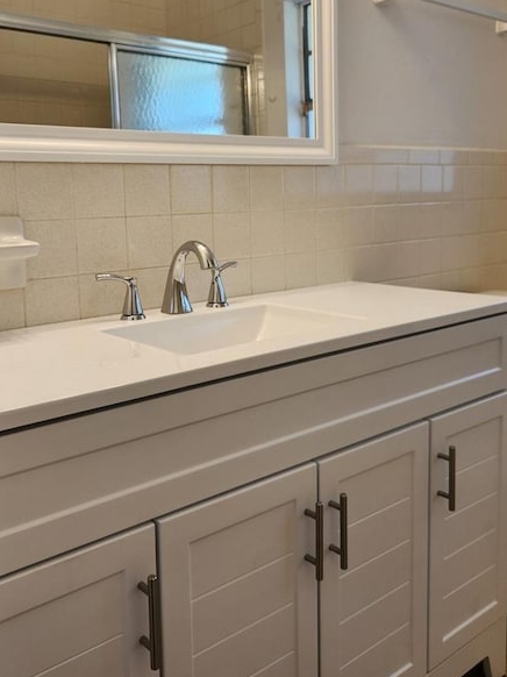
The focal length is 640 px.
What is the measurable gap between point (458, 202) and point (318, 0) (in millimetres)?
796

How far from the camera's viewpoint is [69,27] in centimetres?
119

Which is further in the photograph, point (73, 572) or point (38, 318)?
point (38, 318)

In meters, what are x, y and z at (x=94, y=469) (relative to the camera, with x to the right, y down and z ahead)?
(-0.20, 0.16, 0.81)

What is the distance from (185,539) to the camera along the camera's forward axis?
92 centimetres

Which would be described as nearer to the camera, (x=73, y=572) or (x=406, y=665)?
(x=73, y=572)

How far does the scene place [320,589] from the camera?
3.66ft

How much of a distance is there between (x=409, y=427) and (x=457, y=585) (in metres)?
0.42

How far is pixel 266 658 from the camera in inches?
41.6

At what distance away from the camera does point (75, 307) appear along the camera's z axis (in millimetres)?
1261

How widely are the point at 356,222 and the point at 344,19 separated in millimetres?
521

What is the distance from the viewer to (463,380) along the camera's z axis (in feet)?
4.36

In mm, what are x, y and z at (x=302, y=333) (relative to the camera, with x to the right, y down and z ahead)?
(82, -10, 1081)

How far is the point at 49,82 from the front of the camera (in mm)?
1170

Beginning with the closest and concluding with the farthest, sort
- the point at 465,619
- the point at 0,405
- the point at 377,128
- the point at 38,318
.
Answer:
1. the point at 0,405
2. the point at 38,318
3. the point at 465,619
4. the point at 377,128

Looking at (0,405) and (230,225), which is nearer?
(0,405)

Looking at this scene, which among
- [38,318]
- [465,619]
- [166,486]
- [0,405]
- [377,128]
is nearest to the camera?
[0,405]

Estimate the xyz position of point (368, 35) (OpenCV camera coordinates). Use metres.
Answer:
(0.30, -0.80, 1.64)

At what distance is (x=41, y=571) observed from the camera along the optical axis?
79 centimetres

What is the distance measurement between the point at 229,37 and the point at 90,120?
16.7 inches

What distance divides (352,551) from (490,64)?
5.31ft

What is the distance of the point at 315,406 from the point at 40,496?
1.50 feet

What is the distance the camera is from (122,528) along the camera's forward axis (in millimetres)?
852
